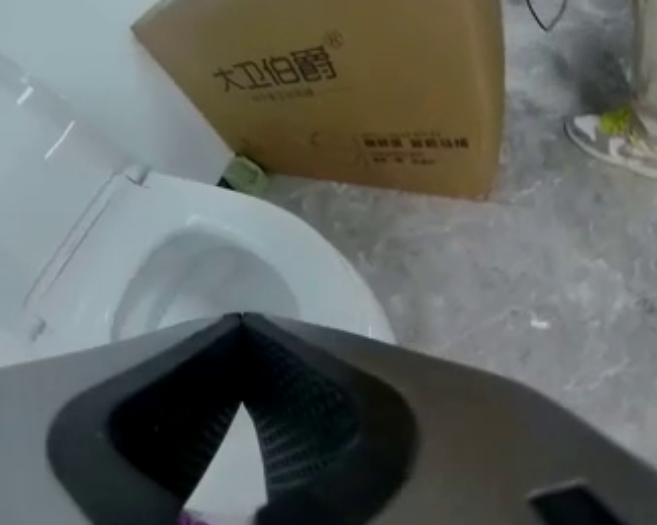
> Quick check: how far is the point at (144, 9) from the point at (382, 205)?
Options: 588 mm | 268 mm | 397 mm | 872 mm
872 mm
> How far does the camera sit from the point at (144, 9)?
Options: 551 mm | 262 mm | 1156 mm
551 mm
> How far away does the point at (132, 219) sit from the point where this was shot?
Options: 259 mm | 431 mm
431 mm
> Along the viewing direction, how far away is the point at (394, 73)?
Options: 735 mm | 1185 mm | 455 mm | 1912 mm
455 mm
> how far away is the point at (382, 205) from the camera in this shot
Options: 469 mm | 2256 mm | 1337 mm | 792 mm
792 mm
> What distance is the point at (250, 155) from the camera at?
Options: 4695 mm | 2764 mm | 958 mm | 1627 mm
958 mm
